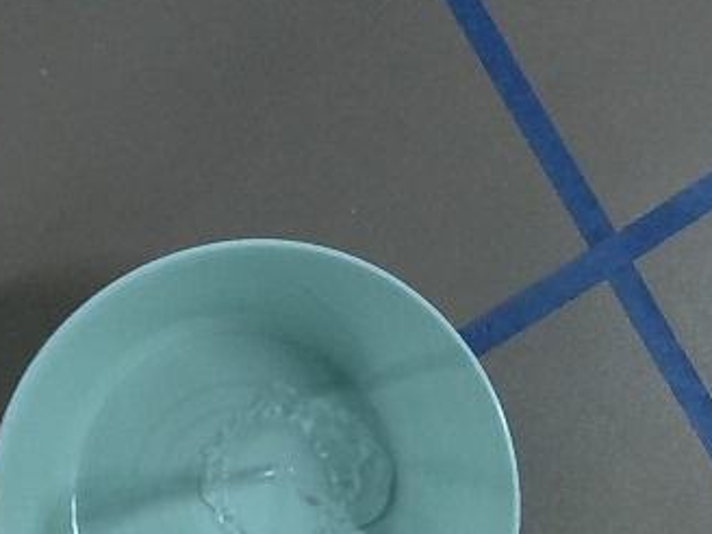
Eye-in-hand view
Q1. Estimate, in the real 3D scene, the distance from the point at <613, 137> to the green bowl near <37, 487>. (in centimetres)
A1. about 19.4 cm

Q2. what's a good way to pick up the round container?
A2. grip it gently by the rim and keep it level so nothing inside comes out.

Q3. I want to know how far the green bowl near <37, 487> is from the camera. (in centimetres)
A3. about 23.1 cm

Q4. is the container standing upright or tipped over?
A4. it's upright, with its open top facing the camera.

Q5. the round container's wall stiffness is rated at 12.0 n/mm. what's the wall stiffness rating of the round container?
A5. 12.0 n/mm

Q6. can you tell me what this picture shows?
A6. a round teal container with something clear and rippled-looking inside sits on a grey surface next to crossed strips of blue tape.

